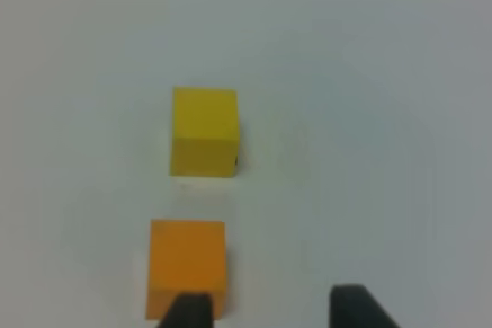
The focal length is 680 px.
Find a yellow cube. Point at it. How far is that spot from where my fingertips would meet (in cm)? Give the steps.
Where the fingertips would meet: pixel (256, 321), depth ≈ 12.0 cm
Yellow cube: pixel (205, 131), depth ≈ 40.5 cm
Ahead = object depth - fingertip depth = 40.5 - 12.0 = 28.5 cm
Right of the fingertips ≈ -2.4 cm
Down from the fingertips ≈ -4.1 cm
Total distance = sqrt(ahead^2 + right^2 + down^2) = sqrt(28.5^2 + (-2.4)^2 + (-4.1)^2) = 28.9 cm
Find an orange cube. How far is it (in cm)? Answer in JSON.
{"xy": [187, 266], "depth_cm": 35.3}
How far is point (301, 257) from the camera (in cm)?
40.7
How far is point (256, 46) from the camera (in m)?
0.515
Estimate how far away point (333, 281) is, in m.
0.401
